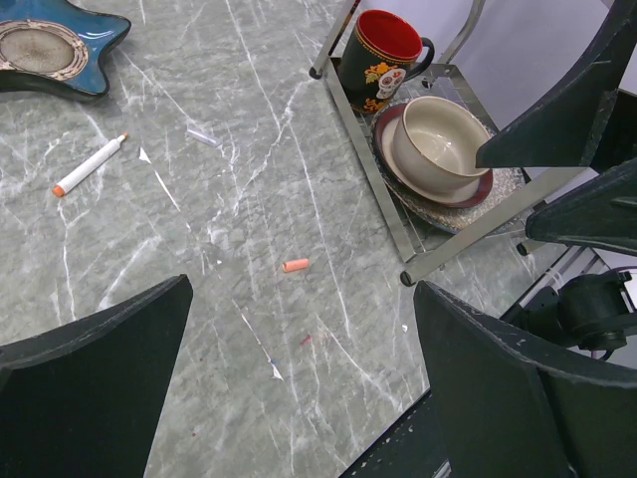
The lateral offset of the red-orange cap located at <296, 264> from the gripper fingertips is 0.022 metres left.
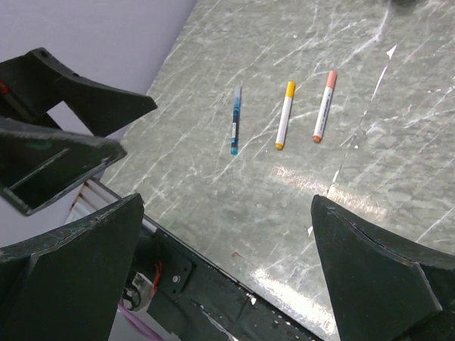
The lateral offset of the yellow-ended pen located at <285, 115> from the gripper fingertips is 0.085 metres right.
